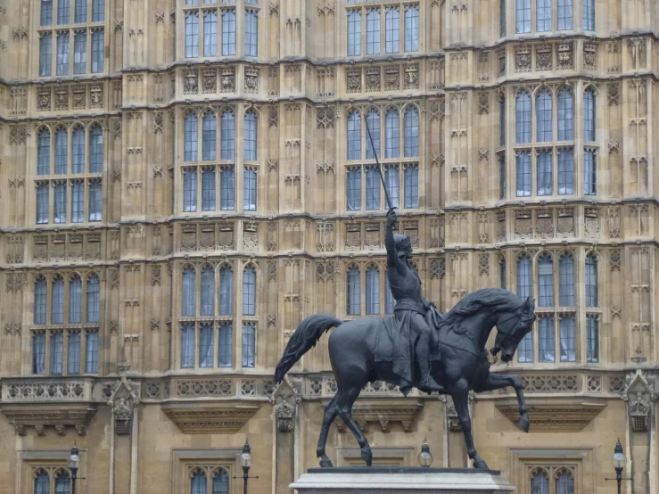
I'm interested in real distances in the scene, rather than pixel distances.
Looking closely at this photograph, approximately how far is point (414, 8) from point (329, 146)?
4.60 m

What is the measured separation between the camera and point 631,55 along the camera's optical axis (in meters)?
43.8

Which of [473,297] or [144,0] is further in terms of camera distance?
[144,0]

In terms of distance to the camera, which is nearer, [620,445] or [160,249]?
[620,445]

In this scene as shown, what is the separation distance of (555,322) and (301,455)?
778 centimetres

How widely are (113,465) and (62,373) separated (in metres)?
3.45

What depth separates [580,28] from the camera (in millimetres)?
43938

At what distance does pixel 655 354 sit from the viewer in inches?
1686

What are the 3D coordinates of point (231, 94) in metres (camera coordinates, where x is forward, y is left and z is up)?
(46.03, 2.75, 4.29)

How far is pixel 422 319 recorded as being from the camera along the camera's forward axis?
27141mm

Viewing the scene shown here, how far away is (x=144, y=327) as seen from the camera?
46.3 metres

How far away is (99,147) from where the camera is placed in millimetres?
48219

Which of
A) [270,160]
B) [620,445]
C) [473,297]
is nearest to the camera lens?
[473,297]

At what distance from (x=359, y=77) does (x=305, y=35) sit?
194 centimetres

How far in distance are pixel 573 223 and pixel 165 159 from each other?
11.8 metres

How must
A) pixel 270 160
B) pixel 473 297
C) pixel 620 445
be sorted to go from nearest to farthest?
pixel 473 297
pixel 620 445
pixel 270 160

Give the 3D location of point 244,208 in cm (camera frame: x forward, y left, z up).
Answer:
(4600, 237, 109)

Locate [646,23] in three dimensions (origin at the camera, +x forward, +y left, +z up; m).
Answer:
(43.88, -8.46, 5.97)

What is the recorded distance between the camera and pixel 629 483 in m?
42.1

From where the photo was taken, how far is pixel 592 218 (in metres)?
43.5

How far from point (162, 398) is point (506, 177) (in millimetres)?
11286

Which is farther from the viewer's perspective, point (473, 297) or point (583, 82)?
point (583, 82)
